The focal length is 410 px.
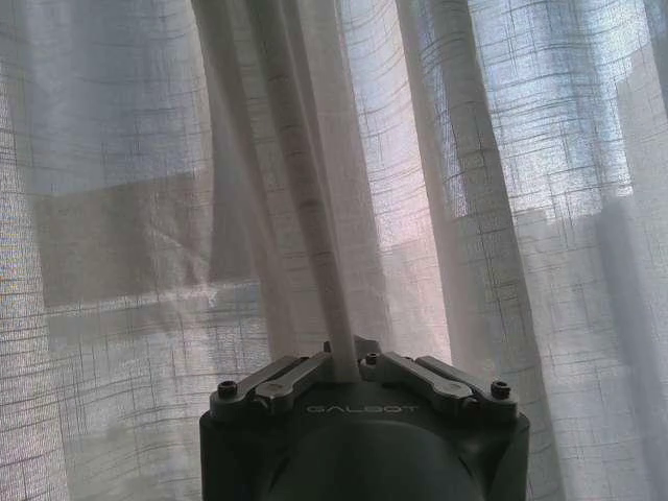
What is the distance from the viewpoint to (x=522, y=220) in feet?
1.062

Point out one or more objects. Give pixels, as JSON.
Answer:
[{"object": "curtains", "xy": [314, 188]}]
